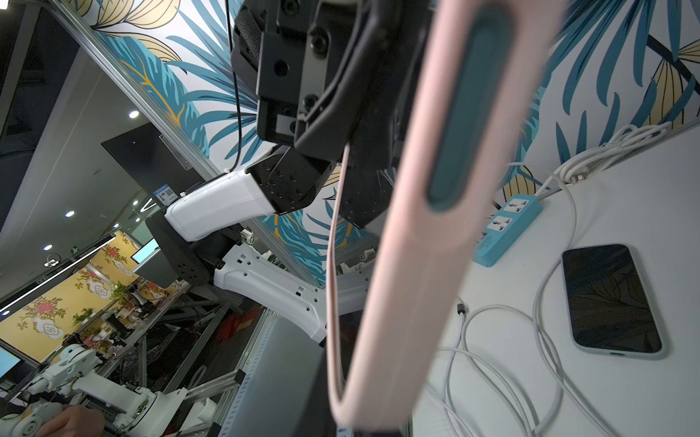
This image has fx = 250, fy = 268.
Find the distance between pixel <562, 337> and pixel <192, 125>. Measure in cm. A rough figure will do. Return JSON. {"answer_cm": 82}
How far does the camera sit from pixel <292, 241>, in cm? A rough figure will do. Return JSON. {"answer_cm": 76}
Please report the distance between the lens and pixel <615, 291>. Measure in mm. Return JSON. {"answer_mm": 311}
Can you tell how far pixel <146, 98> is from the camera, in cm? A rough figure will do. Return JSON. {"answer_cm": 60}
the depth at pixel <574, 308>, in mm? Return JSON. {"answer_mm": 326}
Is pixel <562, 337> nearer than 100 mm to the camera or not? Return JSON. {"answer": false}
